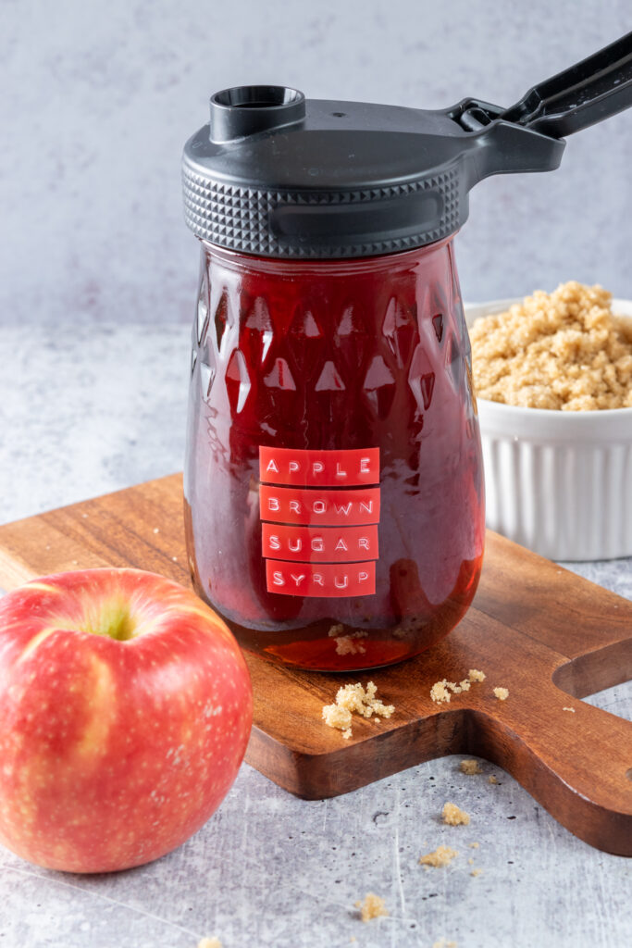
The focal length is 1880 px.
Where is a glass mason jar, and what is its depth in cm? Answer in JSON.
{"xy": [332, 455], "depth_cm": 52.2}
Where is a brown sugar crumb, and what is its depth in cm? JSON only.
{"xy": [354, 705], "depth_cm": 54.3}
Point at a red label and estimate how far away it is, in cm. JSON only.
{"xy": [319, 520], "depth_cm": 53.0}
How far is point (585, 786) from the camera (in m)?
0.508
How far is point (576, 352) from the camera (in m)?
0.651
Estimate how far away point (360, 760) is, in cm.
53.2
